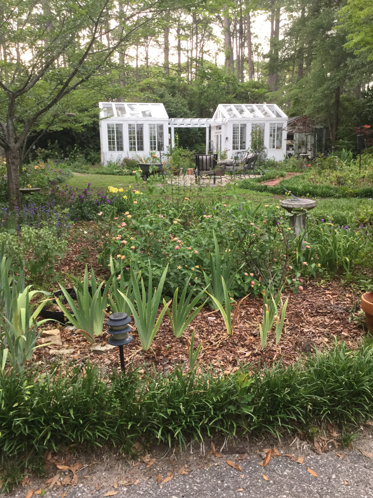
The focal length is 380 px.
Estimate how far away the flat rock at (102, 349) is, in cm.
239.3
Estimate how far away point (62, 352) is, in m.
2.34
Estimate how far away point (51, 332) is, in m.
2.54
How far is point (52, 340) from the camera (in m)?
2.47
